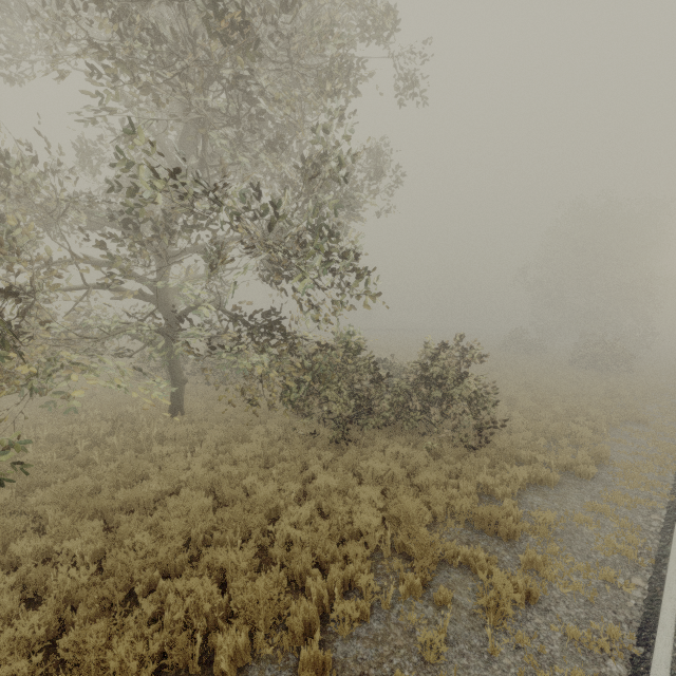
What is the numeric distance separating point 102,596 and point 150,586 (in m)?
0.81

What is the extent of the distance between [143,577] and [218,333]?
5.80 metres

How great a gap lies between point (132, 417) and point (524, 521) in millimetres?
12132

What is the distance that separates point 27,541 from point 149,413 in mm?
6166

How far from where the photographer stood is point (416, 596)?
17.8 ft

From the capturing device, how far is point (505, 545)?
6.73 meters

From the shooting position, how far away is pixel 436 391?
1084 centimetres

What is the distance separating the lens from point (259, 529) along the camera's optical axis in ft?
21.6

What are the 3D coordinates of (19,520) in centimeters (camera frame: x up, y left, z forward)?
(-339, 593, 629)

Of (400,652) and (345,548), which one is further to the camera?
(345,548)

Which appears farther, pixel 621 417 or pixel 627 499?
pixel 621 417

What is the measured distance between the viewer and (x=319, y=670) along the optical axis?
4.19 metres

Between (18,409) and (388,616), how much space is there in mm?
13844

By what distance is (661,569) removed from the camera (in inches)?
243

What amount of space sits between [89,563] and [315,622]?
402 cm

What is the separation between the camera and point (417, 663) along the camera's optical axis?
4.39m

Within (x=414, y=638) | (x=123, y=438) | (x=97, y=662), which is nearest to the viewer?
(x=97, y=662)

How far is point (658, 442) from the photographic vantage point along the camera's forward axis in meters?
12.9

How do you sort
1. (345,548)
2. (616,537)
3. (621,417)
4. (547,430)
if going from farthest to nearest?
(621,417) → (547,430) → (616,537) → (345,548)

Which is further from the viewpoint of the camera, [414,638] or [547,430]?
[547,430]

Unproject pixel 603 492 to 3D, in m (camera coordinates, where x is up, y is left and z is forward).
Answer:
(-4.09, -7.02, 8.93)

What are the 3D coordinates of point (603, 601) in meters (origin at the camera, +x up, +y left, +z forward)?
(-4.31, -4.35, 5.53)

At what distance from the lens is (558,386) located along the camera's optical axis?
818 inches
